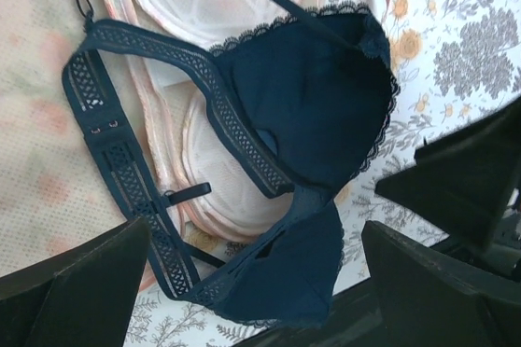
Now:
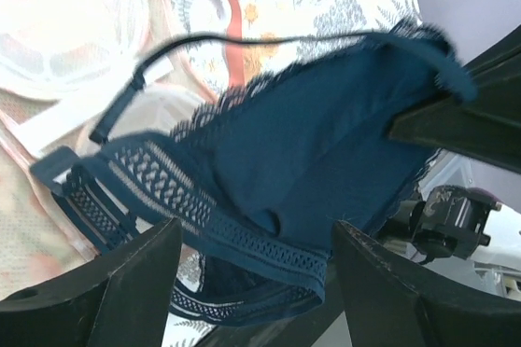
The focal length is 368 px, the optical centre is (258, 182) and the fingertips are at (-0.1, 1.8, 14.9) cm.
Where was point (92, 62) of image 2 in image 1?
[236, 17]
